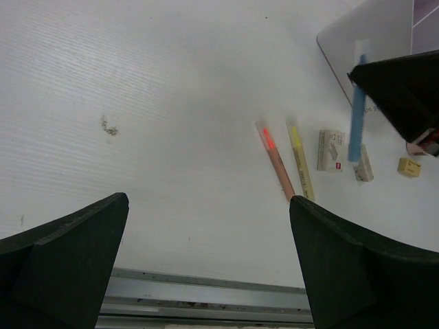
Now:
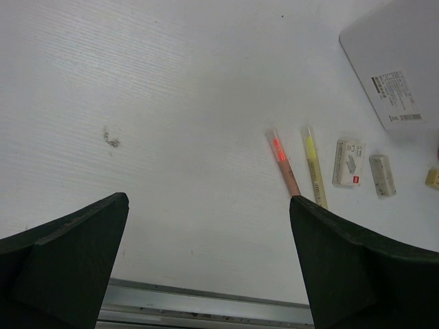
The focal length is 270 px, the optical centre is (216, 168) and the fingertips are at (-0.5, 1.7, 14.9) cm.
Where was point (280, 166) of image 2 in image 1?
[270, 154]
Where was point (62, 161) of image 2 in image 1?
[60, 149]
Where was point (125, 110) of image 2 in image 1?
[123, 100]
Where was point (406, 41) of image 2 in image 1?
[377, 39]
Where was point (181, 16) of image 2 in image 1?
[175, 14]
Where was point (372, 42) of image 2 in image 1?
[347, 40]
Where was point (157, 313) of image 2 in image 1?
[155, 304]
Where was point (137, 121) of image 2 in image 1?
[134, 110]
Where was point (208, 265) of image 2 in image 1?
[204, 252]
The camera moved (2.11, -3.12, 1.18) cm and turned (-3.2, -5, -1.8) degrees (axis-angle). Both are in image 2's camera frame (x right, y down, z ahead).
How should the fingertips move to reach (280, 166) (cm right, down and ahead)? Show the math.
In image 1: (270, 154)
Lens distortion: small
Without the rotation = (270, 154) rotated by (3.2, 5, 1.8) degrees = (296, 140)
Disparity in y = 140 - 166 = -26 px
Pixels from centre = 140 - 168 = -28 px
Depth = (focal length * move down - pixels from centre * move ahead) / disparity = (270 * (-3.12) - (-28) * 1.18) / (-26) = (-842.4 - (-33.04)) / (-26) = -809.36 / (-26) = 31.1 cm
Right of the camera = (x - centre x) * depth / focal length = (280 - 216) * 31.1 / 270 = 7.4 cm
Down from the camera = (y - centre y) * depth / focal length = (166 - 168) * 31.1 / 270 = -0.2 cm
Offset = (right, down, depth) - fingertips = (7.4, -0.2, 31.1) - (-0.5, 1.7, 14.9) = (7.9, -1.9, 16.2) cm
Between the fingers? no
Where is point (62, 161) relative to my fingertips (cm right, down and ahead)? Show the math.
In image 1: (60, 149)
Lens distortion: small
Without the rotation = (60, 149) rotated by (3.2, 5, 1.8) degrees = (90, 131)
Disparity in y = 131 - 161 = -30 px
Pixels from centre = 131 - 168 = -37 px
Depth = (focal length * move down - pixels from centre * move ahead) / disparity = (270 * (-3.12) - (-37) * 1.18) / (-30) = (-842.4 - (-43.66)) / (-30) = -798.74 / (-30) = 26.6 cm
Right of the camera: about -15.4 cm
Down from the camera: about -0.7 cm
Offset = (right, down, depth) - fingertips = (-15.4, -0.7, 26.6) - (-0.5, 1.7, 14.9) = (-14.9, -2.4, 11.7) cm
Between the fingers? no
